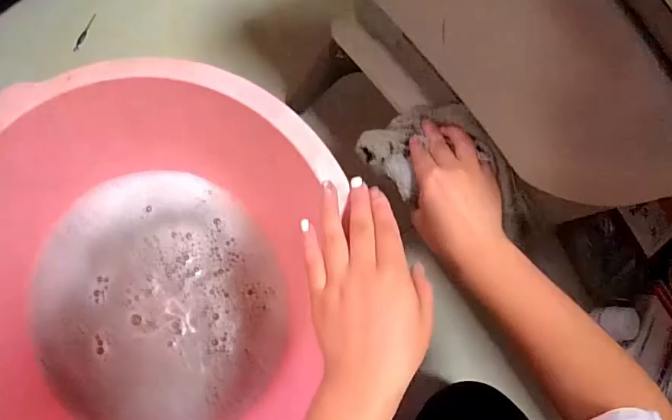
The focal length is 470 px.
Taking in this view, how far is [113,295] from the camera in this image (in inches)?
18.24

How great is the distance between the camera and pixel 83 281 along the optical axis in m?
0.459

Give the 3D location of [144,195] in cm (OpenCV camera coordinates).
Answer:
(-21.2, -2.5, 49.8)

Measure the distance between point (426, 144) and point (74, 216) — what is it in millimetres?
379

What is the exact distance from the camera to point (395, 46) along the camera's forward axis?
44.8 cm

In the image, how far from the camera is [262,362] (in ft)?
1.594

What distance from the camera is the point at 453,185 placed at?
37.5cm

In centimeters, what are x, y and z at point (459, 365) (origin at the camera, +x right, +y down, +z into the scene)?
(14.8, 18.0, 52.1)

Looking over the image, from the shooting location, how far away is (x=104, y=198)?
0.485 m

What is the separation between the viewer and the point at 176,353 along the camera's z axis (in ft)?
1.541

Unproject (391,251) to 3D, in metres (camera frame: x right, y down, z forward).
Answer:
(0.037, 0.027, 0.310)

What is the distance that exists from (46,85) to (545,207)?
43.9 cm

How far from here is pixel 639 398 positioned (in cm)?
26.3

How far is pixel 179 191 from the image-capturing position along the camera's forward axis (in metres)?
0.510
